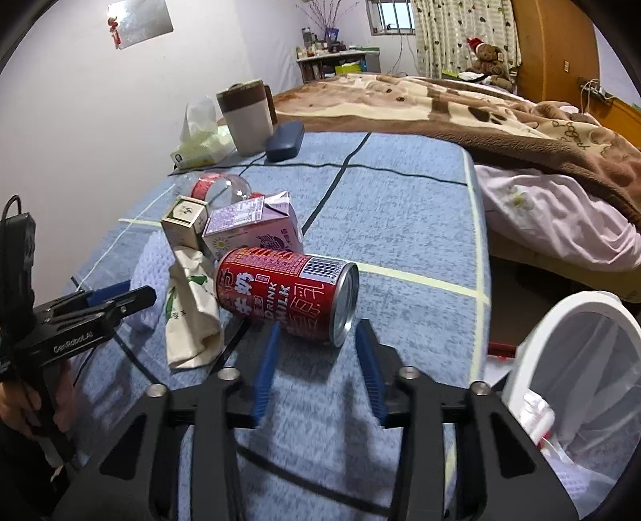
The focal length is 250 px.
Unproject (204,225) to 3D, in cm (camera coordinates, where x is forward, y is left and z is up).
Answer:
(18.1, 8.7, 3.3)

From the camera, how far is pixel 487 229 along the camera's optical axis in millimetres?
401

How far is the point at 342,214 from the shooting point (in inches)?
9.38

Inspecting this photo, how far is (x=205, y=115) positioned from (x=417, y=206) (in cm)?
42.0

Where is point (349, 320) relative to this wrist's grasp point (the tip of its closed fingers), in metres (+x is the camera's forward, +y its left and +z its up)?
(0.028, -0.022, 0.001)

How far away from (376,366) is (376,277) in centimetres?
10.6

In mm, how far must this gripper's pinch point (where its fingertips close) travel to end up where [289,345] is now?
38

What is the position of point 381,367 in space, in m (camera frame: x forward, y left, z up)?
(0.081, -0.024, -0.036)

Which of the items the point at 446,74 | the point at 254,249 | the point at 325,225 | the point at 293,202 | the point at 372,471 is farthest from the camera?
the point at 446,74

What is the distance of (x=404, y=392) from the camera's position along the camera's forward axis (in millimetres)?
70

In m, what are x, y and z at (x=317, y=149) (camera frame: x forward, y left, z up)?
(0.359, -0.005, 0.184)

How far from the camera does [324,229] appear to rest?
22.9 centimetres

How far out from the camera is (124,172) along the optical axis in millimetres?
951

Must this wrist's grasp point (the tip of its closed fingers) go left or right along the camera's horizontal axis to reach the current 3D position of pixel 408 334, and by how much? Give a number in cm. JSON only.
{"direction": "right", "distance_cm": 5.9}

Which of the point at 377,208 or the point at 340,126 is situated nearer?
the point at 377,208

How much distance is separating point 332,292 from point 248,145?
37.8cm

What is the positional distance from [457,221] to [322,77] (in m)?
2.50

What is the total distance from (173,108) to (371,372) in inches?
63.64

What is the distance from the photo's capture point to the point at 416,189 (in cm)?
24.4

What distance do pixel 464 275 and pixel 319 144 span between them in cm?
31.3

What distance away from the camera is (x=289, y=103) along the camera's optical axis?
2.678 ft

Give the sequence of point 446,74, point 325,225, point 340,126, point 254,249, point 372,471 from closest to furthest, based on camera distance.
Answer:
point 372,471, point 254,249, point 325,225, point 340,126, point 446,74

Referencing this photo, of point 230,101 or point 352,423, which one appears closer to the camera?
point 352,423

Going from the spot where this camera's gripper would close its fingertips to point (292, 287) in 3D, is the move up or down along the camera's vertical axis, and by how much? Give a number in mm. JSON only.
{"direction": "up", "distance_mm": 25}

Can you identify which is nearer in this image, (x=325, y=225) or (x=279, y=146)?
(x=325, y=225)

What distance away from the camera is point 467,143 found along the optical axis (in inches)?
14.41

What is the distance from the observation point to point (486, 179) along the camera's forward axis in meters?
0.36
